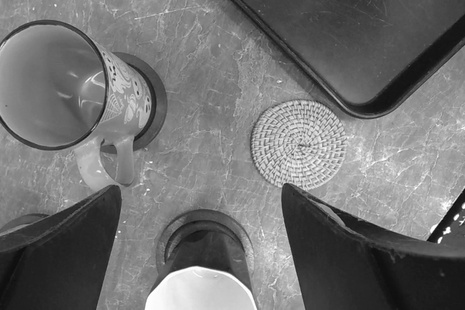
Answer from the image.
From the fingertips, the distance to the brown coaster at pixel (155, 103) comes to 172 millimeters.
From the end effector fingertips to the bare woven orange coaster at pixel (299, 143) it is 180 millimeters.
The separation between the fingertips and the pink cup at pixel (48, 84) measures 181 millimeters.
